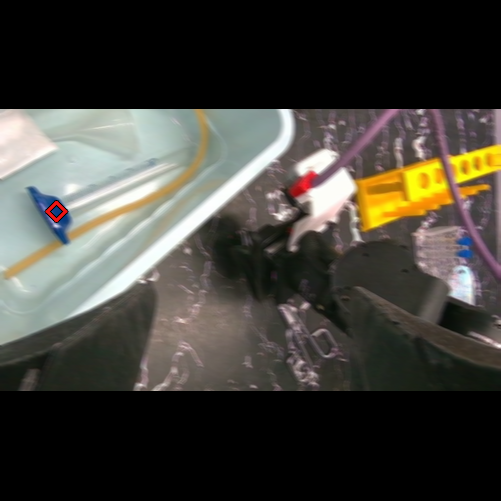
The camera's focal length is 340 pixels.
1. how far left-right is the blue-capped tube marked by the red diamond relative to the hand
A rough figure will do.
Left: 17 cm.
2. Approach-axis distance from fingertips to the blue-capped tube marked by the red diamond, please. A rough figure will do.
13 cm.
